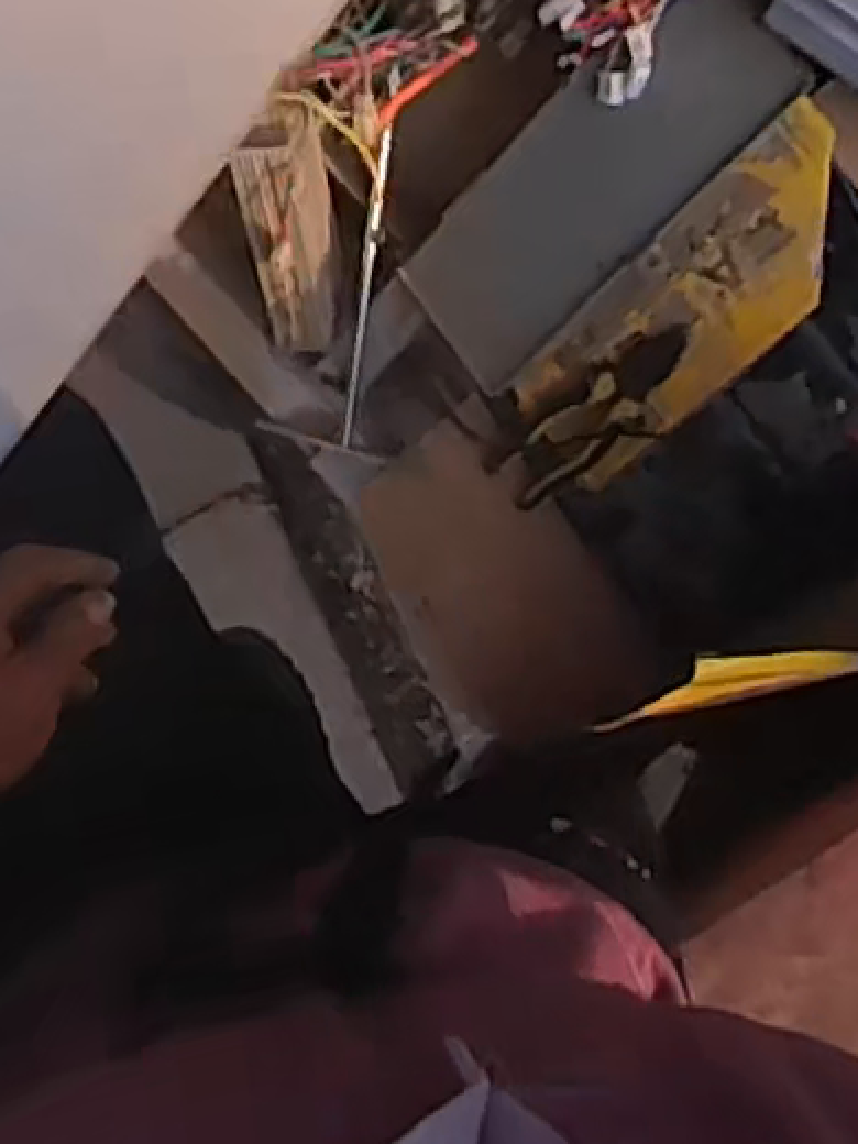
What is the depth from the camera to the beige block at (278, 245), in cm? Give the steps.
Edges: (273, 105), (307, 356)
Actual size parallel to the image plane ≈ 18.3 cm
Size in pixels = sqrt((307 - 273)^2 + (356 - 105)^2) = 253 px
Focal length ≈ 1320 px
Distance from the camera = focal length * actual size / size in pixels = 1320 * 18.3 / 253 = 95.5 cm
